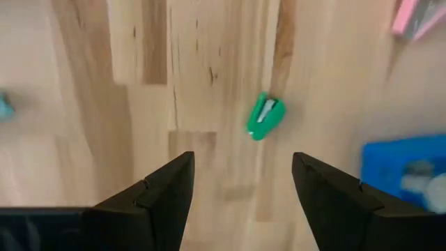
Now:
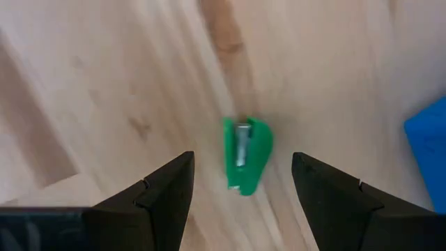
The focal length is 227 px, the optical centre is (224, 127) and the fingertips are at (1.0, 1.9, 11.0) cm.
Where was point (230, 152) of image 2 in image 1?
[256, 112]
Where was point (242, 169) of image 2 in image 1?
[259, 124]
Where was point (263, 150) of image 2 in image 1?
[276, 118]
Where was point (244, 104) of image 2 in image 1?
[277, 88]
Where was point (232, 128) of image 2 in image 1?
[264, 99]
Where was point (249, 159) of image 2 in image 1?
[266, 120]
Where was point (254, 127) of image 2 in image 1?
[277, 103]
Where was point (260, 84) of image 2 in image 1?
[291, 80]
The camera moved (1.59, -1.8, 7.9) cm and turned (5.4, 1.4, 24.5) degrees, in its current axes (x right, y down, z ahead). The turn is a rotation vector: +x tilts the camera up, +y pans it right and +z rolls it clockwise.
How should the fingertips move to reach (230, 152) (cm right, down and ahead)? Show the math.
Match in image 1: (256, 112)
Lens distortion: small
Corrected for the turn = (256, 112) rotated by (-5.4, -1.4, -24.5) degrees = (246, 122)
Parallax in y = 122 - 152 = -30 px
Pixels from centre = 122 - 127 = -5 px
Depth = (focal length * move down - pixels from centre * move ahead) / parallax = (227 * (-1.8) - (-5) * 7.9) / (-30) = (-408.6 - (-39.5)) / (-30) = -369.1 / (-30) = 12.3 cm
Right of the camera = (x - centre x) * depth / focal length = (230 - 224) * 12.3 / 227 = 0.3 cm
Down from the camera = (y - centre y) * depth / focal length = (152 - 127) * 12.3 / 227 = 1.4 cm
From the fingertips = (right, down, depth) - fingertips = (0.3, 1.4, 12.3) - (1.0, 1.9, 11.0) = (-0.7, -0.5, 1.3) cm
Would closing now pinch that exact spot? maybe
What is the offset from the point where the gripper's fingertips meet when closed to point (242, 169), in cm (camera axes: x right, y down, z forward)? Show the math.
Match in image 1: (259, 124)
Lens distortion: small
Corrected for the turn = (259, 124) rotated by (-5.4, -1.4, -24.5) degrees = (254, 132)
Parallax in y = 132 - 169 = -37 px
Pixels from centre = 132 - 127 = 5 px
Depth = (focal length * move down - pixels from centre * move ahead) / parallax = (227 * (-1.8) - 5 * 7.9) / (-37) = (-408.6 - 39.5) / (-37) = -448.1 / (-37) = 12.1 cm
Right of the camera = (x - centre x) * depth / focal length = (242 - 224) * 12.1 / 227 = 1.0 cm
Down from the camera = (y - centre y) * depth / focal length = (169 - 127) * 12.1 / 227 = 2.2 cm
From the fingertips = (right, down, depth) - fingertips = (1.0, 2.2, 12.1) - (1.0, 1.9, 11.0) = (0.0, 0.3, 1.1) cm
Would closing now pinch that exact spot? maybe
